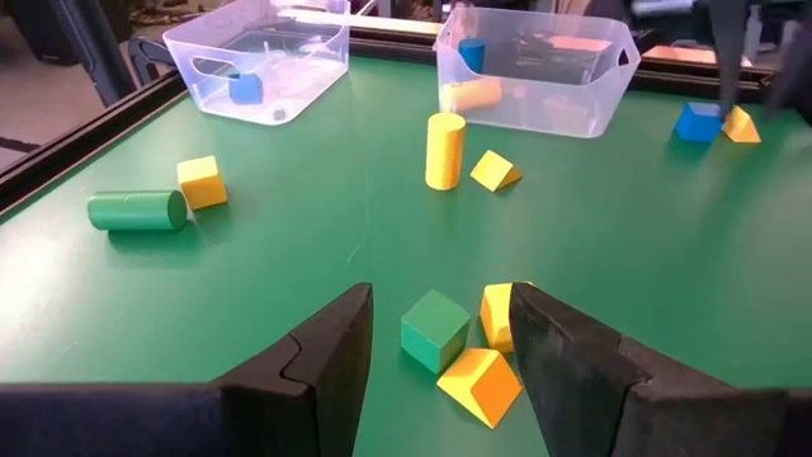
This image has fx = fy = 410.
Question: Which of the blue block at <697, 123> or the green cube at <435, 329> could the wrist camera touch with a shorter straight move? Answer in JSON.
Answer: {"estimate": "the green cube"}

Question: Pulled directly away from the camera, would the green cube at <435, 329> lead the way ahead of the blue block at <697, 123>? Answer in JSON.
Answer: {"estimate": "no"}

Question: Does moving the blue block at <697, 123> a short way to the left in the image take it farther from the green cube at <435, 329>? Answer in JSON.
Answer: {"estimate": "no"}

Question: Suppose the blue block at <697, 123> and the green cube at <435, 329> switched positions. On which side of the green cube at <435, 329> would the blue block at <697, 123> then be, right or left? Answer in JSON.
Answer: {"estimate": "left"}

